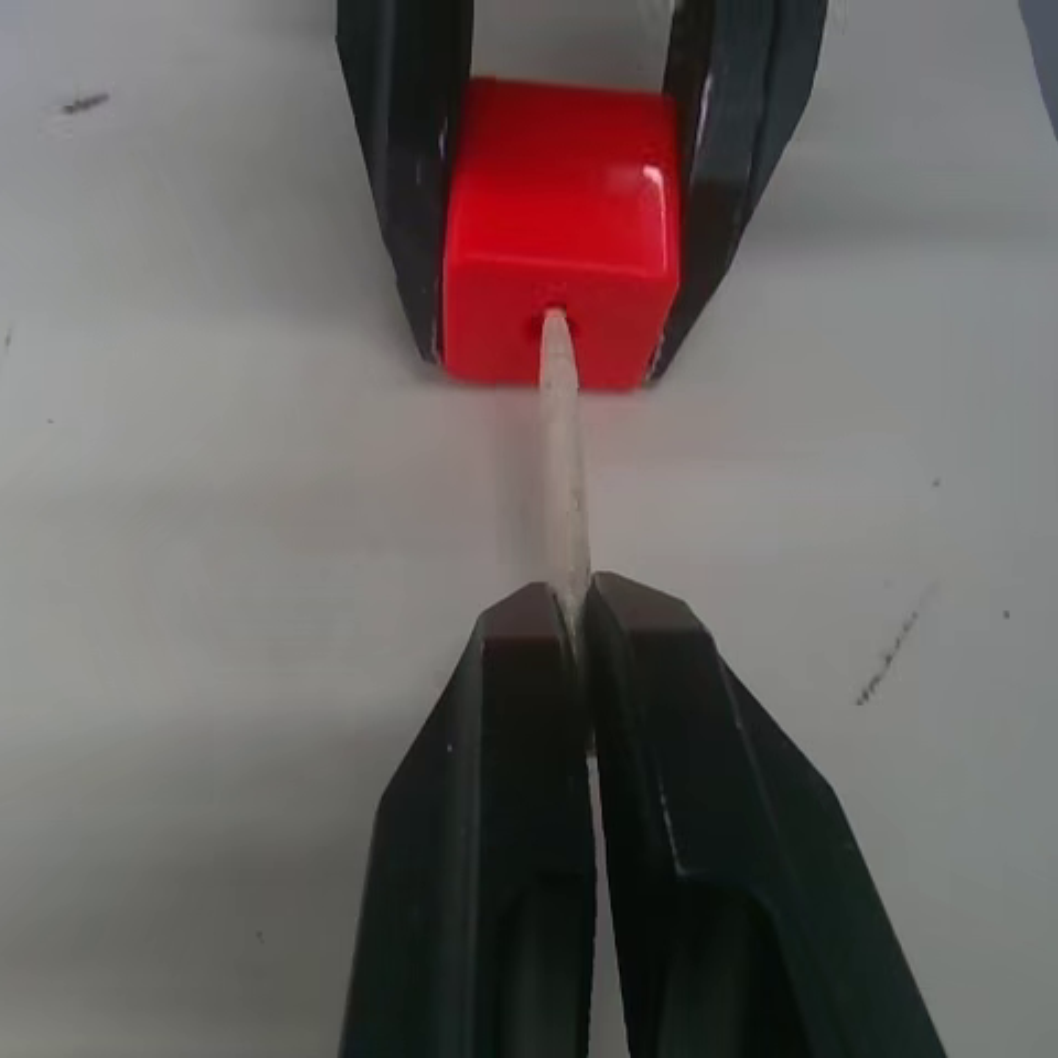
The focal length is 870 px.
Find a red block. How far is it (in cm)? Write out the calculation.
Location: (563, 208)
Edge pixels: (449, 227), (677, 248)
Span in pixels = √((677 - 449)² + (248 - 227)²) = 229 px
True span ≈ 2.8 cm
Distance = focal length × true span / span in pixels = 870 × 2.8 / 229 = 10.6 cm
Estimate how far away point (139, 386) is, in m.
0.130
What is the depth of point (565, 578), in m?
0.103
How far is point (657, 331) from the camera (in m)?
0.114
